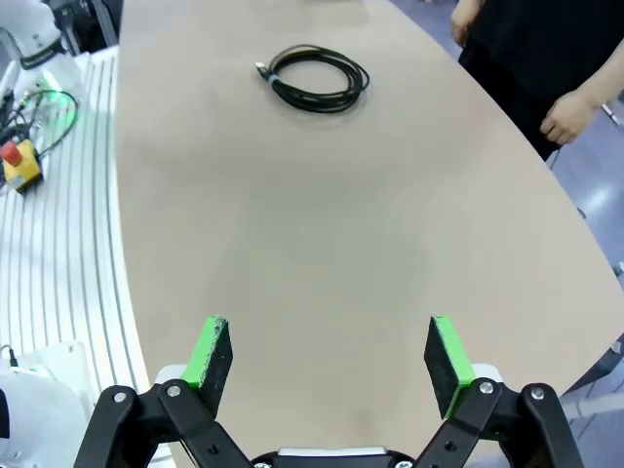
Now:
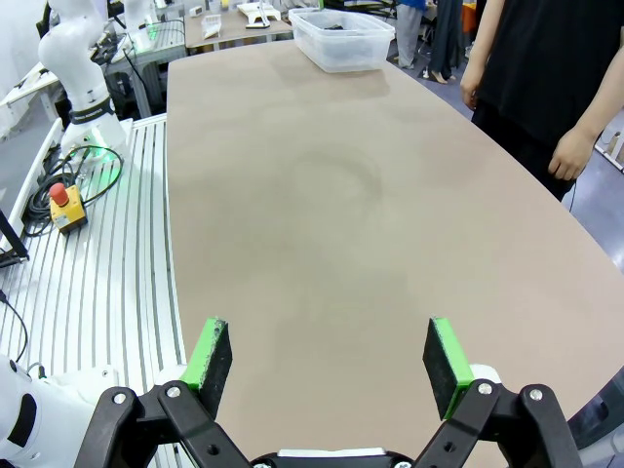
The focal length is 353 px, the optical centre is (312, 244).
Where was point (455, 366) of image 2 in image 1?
on the gripper
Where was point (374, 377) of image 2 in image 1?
[337, 376]
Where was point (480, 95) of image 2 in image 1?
[471, 33]
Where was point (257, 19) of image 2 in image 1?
out of view
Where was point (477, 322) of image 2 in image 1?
[449, 314]
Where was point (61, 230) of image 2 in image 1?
[18, 190]
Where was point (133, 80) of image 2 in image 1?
[95, 3]
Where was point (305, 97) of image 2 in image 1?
[275, 29]
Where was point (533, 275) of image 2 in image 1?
[515, 259]
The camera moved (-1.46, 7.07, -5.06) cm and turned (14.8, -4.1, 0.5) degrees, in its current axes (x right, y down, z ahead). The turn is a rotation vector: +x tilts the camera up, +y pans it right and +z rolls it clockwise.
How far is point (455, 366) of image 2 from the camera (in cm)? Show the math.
Match in image 1: it moves with the camera, so can't triangulate
Depth by eye ≈ 10.2 cm
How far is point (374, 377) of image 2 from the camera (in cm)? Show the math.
Match in image 1: (337, 376)
Lens distortion: too large to triangulate
Depth by eye ≈ 32.2 cm
